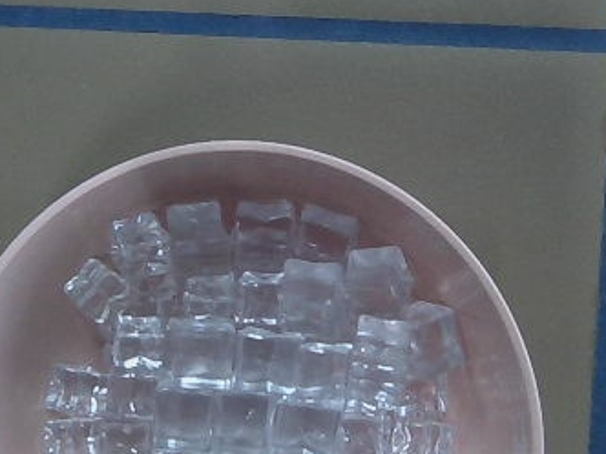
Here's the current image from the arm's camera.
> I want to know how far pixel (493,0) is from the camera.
From the lens, pixel (493,0) is about 37.3 cm away.
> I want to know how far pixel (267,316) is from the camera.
From the lens, pixel (267,316) is about 33.2 cm away.
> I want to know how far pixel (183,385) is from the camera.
From the lens, pixel (183,385) is about 33.0 cm away.
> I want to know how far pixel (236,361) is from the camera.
From the lens, pixel (236,361) is about 32.8 cm away.
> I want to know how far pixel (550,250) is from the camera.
From the lens, pixel (550,250) is about 36.8 cm away.
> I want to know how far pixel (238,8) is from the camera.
From the lens, pixel (238,8) is about 38.4 cm away.
